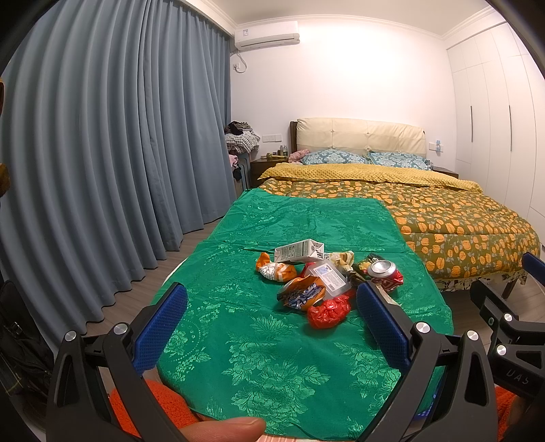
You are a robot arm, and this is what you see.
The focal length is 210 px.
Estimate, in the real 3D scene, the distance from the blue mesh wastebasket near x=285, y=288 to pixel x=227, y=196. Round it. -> I can't find the blue mesh wastebasket in this picture.
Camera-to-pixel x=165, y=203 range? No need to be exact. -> 1426 mm
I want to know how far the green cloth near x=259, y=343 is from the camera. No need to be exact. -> 315 mm
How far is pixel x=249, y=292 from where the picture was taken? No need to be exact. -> 441 mm
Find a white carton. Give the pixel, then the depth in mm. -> x=300, y=251, 436 mm
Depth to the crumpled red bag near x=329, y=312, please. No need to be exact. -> 332 mm
